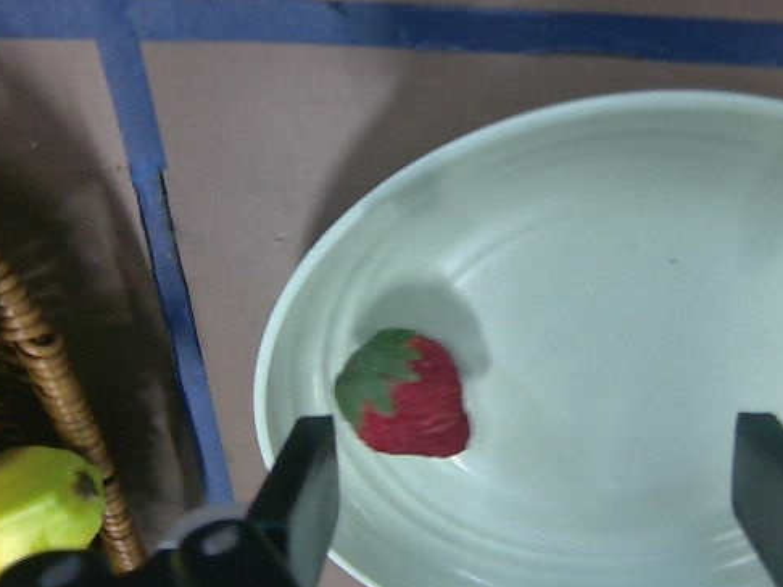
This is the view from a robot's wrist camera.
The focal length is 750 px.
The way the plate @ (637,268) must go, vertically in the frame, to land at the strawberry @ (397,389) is down.
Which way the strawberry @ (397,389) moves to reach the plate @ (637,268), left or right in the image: right.
